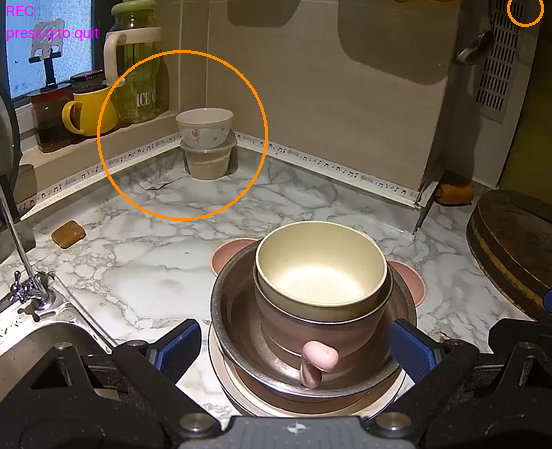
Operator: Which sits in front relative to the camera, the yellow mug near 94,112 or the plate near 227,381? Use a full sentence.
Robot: The nearer to the camera, of the yellow mug near 94,112 and the plate near 227,381, is the plate.
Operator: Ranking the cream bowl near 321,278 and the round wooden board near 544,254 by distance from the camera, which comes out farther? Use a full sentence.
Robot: Out of the cream bowl near 321,278 and the round wooden board near 544,254, the one further from the camera is the round wooden board.
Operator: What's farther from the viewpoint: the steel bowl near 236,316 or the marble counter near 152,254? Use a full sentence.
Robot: Between the steel bowl near 236,316 and the marble counter near 152,254, the one lying at greater depth is the marble counter.
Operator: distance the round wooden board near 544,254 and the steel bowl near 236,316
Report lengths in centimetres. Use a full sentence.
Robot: The Euclidean distance from the round wooden board near 544,254 to the steel bowl near 236,316 measures 48.5 cm.
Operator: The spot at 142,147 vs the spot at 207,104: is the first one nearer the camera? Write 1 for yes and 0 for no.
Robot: 1
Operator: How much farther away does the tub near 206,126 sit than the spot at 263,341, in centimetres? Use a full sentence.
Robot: The tub near 206,126 is farther from the camera than the spot at 263,341 by 27.4 cm.
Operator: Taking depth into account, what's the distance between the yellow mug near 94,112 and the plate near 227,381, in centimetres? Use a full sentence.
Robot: The straight-line distance between the yellow mug near 94,112 and the plate near 227,381 is 48.0 cm.
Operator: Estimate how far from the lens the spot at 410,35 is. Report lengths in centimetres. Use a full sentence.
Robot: Seen from the camera, the spot at 410,35 lies at a depth of 40.2 cm.
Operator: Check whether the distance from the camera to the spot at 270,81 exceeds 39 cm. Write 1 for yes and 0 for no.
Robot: 1
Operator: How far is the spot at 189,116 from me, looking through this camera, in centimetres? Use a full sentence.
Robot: The camera's distance to the spot at 189,116 comes out to 63.1 cm.
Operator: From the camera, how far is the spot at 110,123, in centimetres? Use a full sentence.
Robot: The depth of the spot at 110,123 is 52.7 cm.
